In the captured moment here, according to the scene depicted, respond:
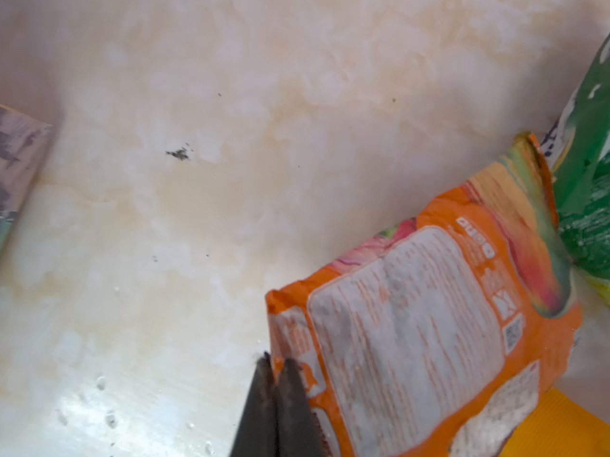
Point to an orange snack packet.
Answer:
[426, 317]

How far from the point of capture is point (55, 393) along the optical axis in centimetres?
17.3

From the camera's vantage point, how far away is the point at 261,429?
0.232 feet

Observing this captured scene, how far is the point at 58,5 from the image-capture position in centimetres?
18.0

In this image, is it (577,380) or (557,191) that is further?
(577,380)

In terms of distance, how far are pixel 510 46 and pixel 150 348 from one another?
282 millimetres

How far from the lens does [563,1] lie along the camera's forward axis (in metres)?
0.22

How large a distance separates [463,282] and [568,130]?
120 millimetres

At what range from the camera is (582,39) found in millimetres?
217

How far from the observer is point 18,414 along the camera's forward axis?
0.17 meters

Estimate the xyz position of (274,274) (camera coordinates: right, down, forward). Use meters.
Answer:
(-0.019, 0.024, 0.189)

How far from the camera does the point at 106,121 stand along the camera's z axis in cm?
18.1

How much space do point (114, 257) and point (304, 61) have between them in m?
0.16

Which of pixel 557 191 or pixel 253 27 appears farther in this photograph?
pixel 253 27

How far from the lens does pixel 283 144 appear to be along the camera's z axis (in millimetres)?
193

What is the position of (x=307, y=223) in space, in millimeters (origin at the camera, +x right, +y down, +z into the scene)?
(0, -4, 192)

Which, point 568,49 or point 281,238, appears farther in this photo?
point 568,49

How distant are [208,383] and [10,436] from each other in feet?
0.35
